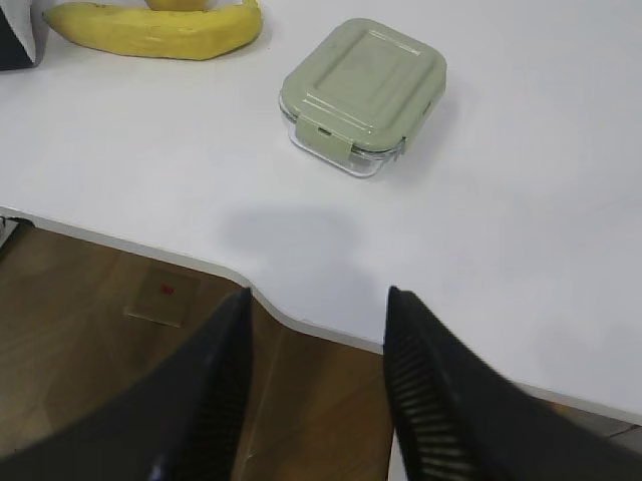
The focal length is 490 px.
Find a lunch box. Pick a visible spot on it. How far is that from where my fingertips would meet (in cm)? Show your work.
Where the fingertips would meet: pixel (318, 325), depth ~ 12.1 cm
Lunch box: pixel (363, 92), depth ~ 38.3 cm
Ahead = object depth - fingertip depth = 38.3 - 12.1 = 26.2 cm
Right of the fingertips ~ 3.2 cm
Down from the fingertips ~ -12.6 cm
Total distance = sqrt(ahead**2 + right**2 + down**2) = sqrt(26.2**2 + 3.2**2 + (-12.6)**2) = 29.2 cm
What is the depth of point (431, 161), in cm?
43.6
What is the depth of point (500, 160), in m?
0.448
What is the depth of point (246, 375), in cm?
10.9
